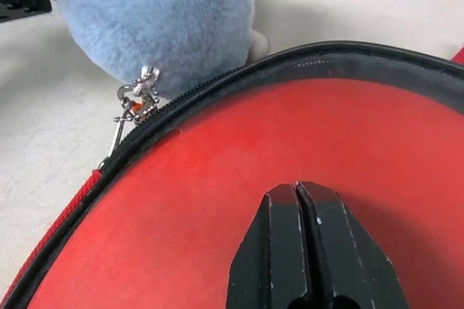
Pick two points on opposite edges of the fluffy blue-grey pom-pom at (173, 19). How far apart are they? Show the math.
Actual size ≈ 6.5 cm
Opposite edges: (65, 19), (252, 19)
Size in pixels = 252 − 65 = 187 px
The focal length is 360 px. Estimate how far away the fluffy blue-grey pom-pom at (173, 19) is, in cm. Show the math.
Depth = focal length × actual size ÷ size in pixels = 360 × 6.5 ÷ 187 = 12.5 cm
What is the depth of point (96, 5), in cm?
11.7
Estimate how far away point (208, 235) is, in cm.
10.9
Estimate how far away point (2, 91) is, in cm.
20.6
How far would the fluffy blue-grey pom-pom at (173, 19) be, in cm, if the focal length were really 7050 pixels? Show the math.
Depth = focal length × actual size ÷ size in pixels = 7050 × 6.5 ÷ 187 = 245.1 cm
